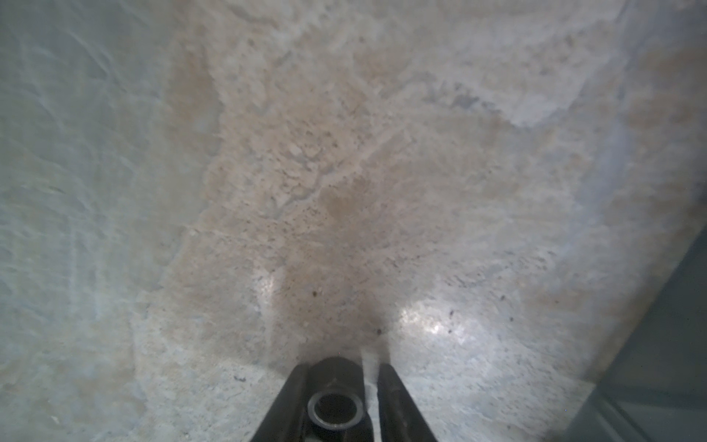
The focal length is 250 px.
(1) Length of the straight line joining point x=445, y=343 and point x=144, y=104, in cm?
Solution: 11.6 cm
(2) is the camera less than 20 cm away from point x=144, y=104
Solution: Yes
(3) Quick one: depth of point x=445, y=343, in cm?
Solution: 9.0 cm
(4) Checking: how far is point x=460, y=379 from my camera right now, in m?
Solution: 0.096 m
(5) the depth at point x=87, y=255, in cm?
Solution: 8.1 cm
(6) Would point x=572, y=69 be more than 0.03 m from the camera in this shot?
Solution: Yes
